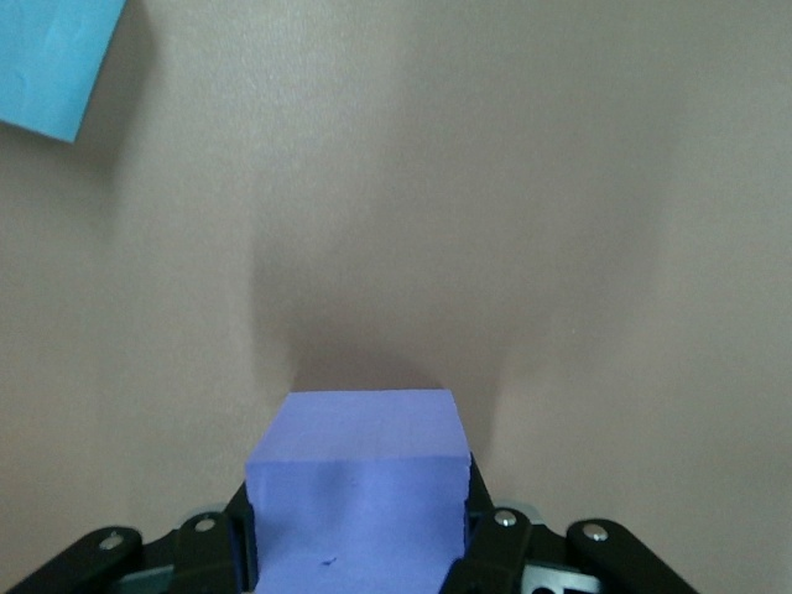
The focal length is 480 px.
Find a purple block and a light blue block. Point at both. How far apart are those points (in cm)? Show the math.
Purple block: pixel (359, 475), depth ~ 12.2 cm
Light blue block: pixel (53, 40), depth ~ 13.6 cm
Gap in the image plane ~ 14.9 cm
Depth gap = 13.6 - 12.2 = 1.4 cm
Total distance = sqrt(gap in the image plane**2 + depth gap**2) = sqrt(14.9**2 + 1.4**2) = 15.0 cm
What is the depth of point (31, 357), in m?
0.17
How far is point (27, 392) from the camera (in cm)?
17.0
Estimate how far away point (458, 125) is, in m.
0.17
